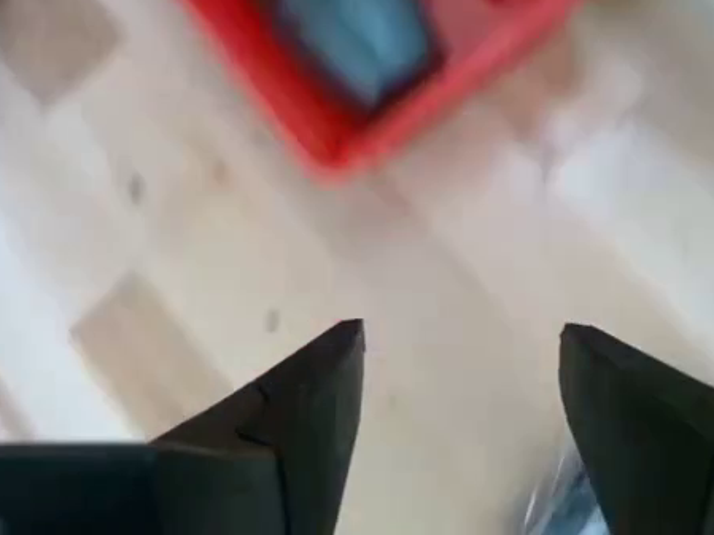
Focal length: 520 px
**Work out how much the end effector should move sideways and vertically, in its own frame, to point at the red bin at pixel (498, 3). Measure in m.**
Right by 0.019 meters and up by 0.074 meters

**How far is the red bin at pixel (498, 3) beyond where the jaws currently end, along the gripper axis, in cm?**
10.7 centimeters

